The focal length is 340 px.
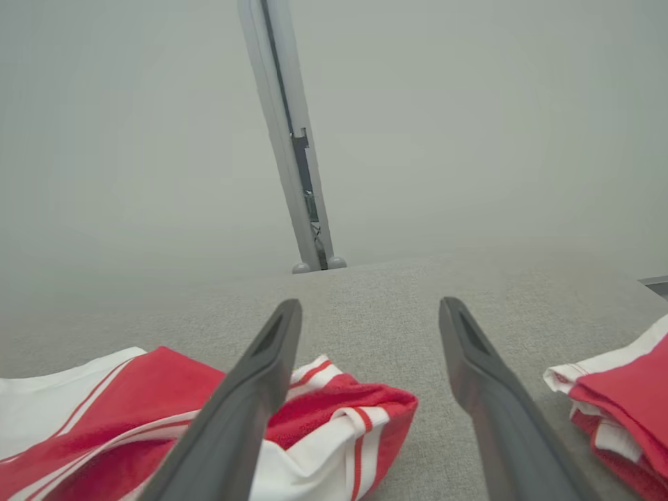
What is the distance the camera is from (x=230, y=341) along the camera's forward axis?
0.320 metres

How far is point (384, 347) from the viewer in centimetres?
27.7

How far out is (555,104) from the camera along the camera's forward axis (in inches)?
23.48

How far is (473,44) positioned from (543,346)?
0.521 meters

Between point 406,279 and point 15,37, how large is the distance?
0.699 meters

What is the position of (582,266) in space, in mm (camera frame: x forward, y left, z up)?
(362, -281, -18)

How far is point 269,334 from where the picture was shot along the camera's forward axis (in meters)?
0.090

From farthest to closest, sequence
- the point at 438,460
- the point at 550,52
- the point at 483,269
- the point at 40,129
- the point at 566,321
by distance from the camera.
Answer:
the point at 40,129, the point at 550,52, the point at 483,269, the point at 566,321, the point at 438,460

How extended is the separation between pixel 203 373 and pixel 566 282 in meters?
0.344

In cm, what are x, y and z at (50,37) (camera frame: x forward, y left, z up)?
(56.8, 43.4, 32.7)

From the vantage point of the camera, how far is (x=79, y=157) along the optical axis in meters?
0.646

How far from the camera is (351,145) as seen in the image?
2.117 feet

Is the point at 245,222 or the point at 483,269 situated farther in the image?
the point at 245,222

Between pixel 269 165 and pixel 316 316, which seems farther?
pixel 269 165

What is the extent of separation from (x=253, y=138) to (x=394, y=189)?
0.273 meters

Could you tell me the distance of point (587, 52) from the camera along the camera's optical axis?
1.830ft

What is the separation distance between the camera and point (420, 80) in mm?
591

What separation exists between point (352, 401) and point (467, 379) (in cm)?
9.9

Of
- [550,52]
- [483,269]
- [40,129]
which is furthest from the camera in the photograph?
[40,129]

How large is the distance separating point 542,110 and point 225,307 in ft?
2.053

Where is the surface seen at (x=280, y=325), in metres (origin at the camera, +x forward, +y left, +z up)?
(0.092, 0.014, -0.020)

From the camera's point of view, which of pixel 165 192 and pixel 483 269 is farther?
pixel 165 192

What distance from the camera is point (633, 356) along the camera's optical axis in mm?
190
